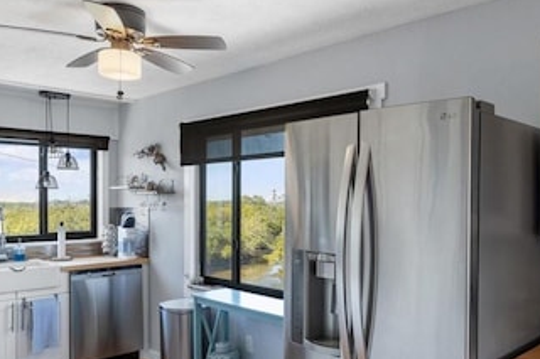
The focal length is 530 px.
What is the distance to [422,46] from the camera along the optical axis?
2810 millimetres

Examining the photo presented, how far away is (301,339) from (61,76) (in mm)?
3111

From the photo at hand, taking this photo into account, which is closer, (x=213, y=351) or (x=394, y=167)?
(x=394, y=167)

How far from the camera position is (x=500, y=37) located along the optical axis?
248 cm

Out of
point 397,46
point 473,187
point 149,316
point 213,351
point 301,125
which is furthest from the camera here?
point 149,316

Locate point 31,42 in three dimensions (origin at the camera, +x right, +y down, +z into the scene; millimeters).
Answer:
(-1444, -829, 3448)

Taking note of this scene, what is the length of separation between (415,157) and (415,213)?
194 mm

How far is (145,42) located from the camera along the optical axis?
108 inches

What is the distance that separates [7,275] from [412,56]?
10.9ft

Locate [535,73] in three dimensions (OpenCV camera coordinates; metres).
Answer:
(1.21, -0.48, 2.33)

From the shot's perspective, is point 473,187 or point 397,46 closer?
point 473,187

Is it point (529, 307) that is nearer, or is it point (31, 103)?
point (529, 307)

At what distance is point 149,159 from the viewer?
5006 millimetres

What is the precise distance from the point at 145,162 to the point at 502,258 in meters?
3.81

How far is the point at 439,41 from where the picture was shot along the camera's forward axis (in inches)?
108

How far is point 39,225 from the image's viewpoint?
16.4 ft

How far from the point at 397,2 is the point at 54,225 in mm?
3811

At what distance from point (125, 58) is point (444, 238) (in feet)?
6.08

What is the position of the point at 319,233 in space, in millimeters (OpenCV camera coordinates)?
(206, 220, 2123)

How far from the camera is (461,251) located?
5.53 feet

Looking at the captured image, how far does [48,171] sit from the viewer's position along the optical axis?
5.02 metres

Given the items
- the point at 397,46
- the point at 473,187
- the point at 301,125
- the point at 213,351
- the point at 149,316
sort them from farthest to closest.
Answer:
the point at 149,316
the point at 213,351
the point at 397,46
the point at 301,125
the point at 473,187

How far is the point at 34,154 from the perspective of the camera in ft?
16.4
